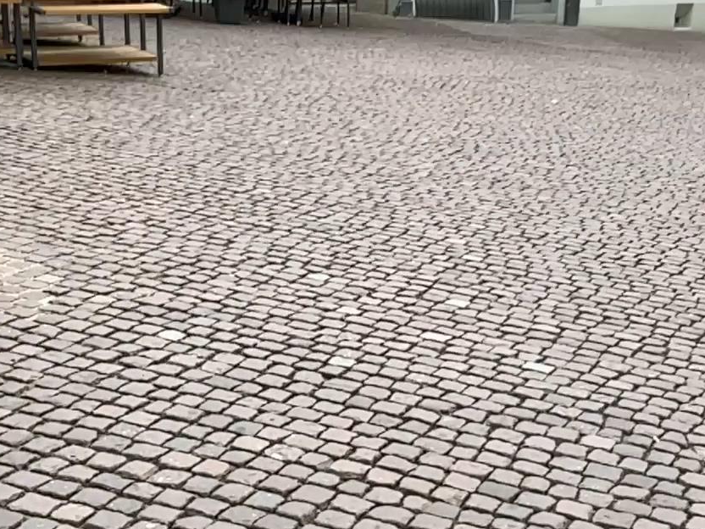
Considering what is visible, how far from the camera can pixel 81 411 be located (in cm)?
415

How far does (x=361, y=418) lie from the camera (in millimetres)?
4224

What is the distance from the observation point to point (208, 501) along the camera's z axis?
11.7 ft

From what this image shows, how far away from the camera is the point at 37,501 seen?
3490 millimetres

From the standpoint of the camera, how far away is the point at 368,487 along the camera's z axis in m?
3.74

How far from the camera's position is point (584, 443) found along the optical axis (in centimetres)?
422

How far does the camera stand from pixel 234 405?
425cm
